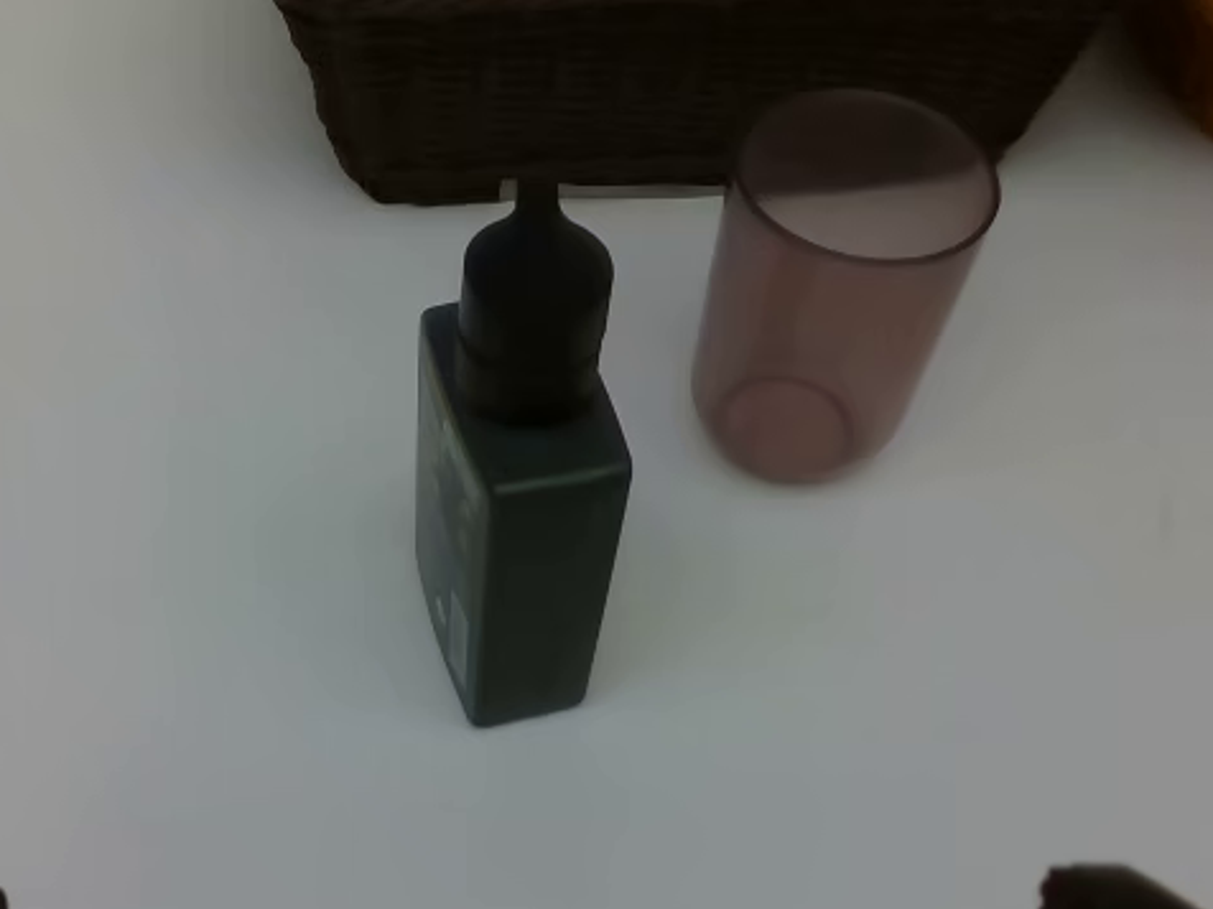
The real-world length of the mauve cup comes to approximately 11.1 centimeters.
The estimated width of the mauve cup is 6.5 centimeters.
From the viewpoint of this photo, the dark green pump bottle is 33.7 centimeters away.
